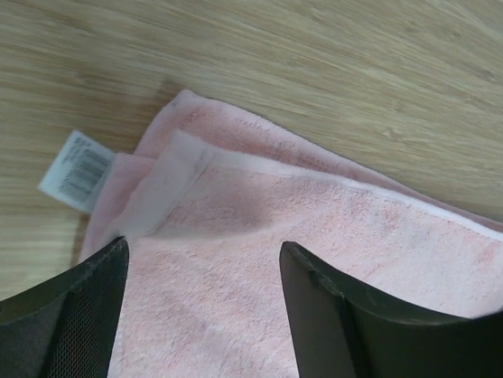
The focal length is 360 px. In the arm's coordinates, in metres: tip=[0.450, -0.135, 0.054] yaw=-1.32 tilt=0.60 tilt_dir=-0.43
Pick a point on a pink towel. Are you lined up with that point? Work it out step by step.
Pink towel: at (205, 212)
Going straight down, the gripper lands at: (184, 217)
Error right in the picture ~ 0.011 m
Error up in the picture ~ 0.001 m
Picture right, in the arm's axes = (cos(yaw), sin(yaw)) = (cos(-1.32), sin(-1.32)) = (0.248, -0.969)
Picture up, in the arm's axes = (-sin(yaw), cos(yaw)) = (0.969, 0.248)
Move = error right * picture right + error up * picture up = 0.011 * (0.248, -0.969) + 0.001 * (0.969, 0.248) = (0.004, -0.010) m
Target = tip + move = (0.450, -0.135) + (0.004, -0.010) = (0.454, -0.145) m
Distance to move = sqrt(0.004**2 + (-0.010)**2) = 0.011 m
Lined up (within 0.02 m)? 0.011 < 0.02, so yes
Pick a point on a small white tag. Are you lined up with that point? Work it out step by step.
Small white tag: at (74, 180)
Going straight down, the gripper lands at: (184, 217)
Error right in the picture ~ -0.046 m
Error up in the picture ~ 0.024 m
Picture right, in the arm's axes = (cos(yaw), sin(yaw)) = (cos(-1.32), sin(-1.32)) = (0.248, -0.969)
Picture up, in the arm's axes = (-sin(yaw), cos(yaw)) = (0.969, 0.248)
Move = error right * picture right + error up * picture up = -0.046 * (0.248, -0.969) + 0.024 * (0.969, 0.248) = (0.012, 0.051) m
Target = tip + move = (0.450, -0.135) + (0.012, 0.051) = (0.462, -0.084) m
Distance to move = sqrt(0.012**2 + 0.051**2) = 0.052 m
Lined up (within 0.02 m)? 0.052 >= 0.02, so no
